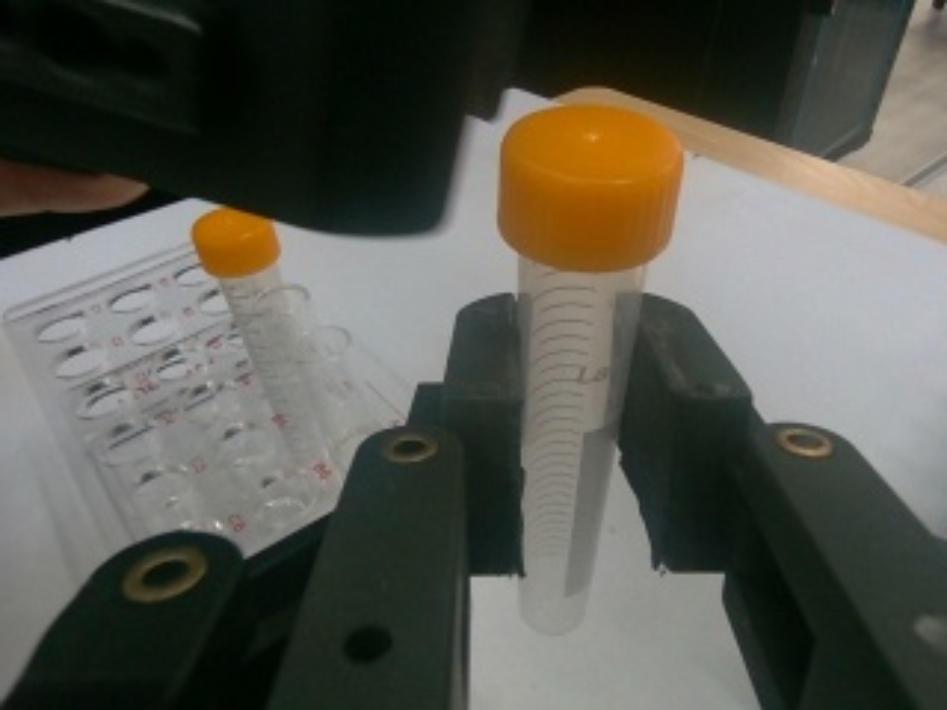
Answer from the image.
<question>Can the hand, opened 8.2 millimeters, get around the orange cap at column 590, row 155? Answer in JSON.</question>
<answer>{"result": false}</answer>
